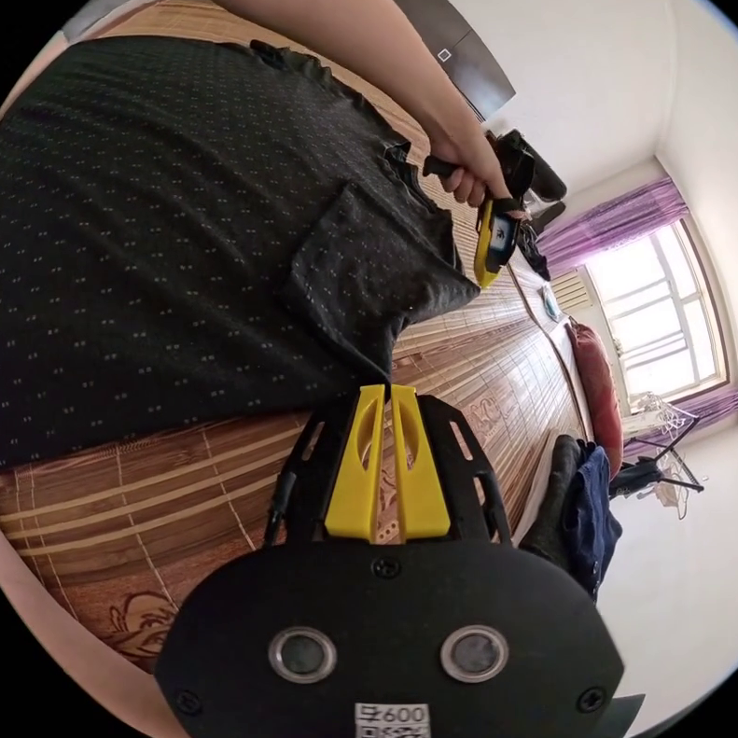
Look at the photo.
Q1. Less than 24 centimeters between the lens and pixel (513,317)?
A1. no

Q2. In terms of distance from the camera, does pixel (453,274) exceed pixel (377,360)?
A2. yes

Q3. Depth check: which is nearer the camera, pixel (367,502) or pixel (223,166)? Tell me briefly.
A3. That would be pixel (367,502).

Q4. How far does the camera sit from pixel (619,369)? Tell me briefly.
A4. Its depth is about 295.6 centimeters.

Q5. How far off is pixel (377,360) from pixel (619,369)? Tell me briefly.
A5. Around 479.7 centimeters.

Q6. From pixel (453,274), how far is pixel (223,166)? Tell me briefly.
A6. I'd say 35.2 centimeters.

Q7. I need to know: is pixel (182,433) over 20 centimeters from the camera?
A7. no

